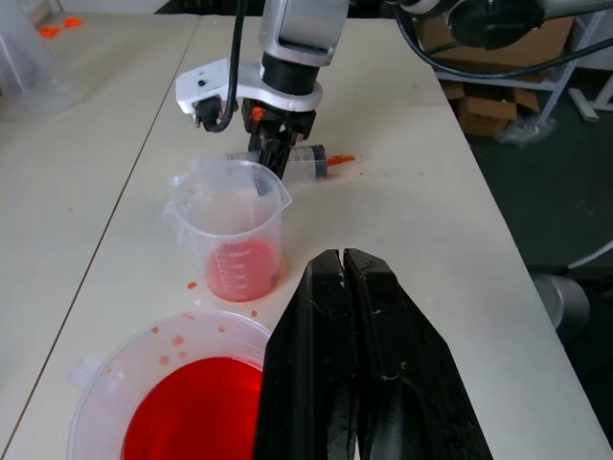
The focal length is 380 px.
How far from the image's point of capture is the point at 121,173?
0.398 meters

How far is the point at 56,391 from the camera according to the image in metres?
0.253

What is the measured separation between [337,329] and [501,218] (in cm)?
36.5

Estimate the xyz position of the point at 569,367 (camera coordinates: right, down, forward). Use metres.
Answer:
(0.198, 0.101, 0.274)

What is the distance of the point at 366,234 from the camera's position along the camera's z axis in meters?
0.352

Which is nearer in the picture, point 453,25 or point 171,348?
point 171,348

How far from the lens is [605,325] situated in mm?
370

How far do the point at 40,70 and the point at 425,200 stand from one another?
47.5 centimetres

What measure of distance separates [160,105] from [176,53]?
0.154 meters

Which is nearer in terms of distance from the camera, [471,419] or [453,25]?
[471,419]

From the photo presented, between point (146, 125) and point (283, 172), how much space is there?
0.201 metres

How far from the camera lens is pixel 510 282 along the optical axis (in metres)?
0.324

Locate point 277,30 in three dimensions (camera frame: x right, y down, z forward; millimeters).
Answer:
(-18, -143, 266)

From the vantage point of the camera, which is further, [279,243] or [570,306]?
[570,306]

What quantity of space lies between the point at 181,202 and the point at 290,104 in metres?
0.115

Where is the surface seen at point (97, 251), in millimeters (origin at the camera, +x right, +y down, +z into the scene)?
(-181, 18, 331)

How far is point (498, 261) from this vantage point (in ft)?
1.111

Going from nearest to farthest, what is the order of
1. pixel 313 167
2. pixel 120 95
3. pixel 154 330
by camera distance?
pixel 154 330, pixel 313 167, pixel 120 95

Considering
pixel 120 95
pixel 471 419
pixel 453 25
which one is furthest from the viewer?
pixel 120 95

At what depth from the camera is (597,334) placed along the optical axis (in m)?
0.369

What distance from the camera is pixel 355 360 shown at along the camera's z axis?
0.061 meters

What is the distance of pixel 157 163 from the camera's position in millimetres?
411
